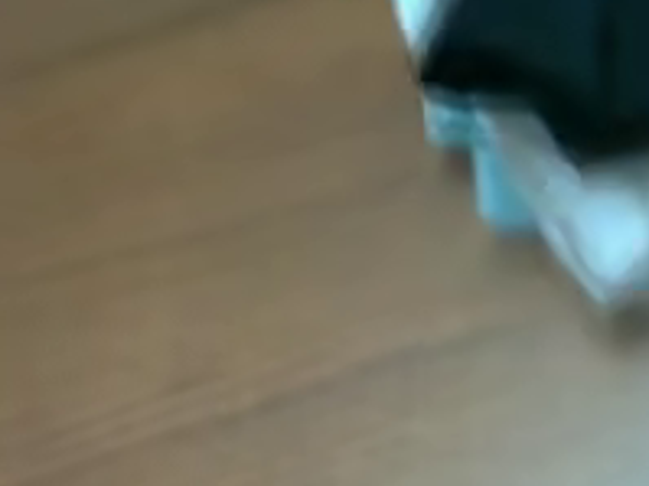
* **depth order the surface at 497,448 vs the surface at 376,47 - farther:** the surface at 376,47
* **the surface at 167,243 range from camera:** 24.6 inches
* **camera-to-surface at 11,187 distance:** 27.2 inches
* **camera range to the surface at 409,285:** 21.8 inches
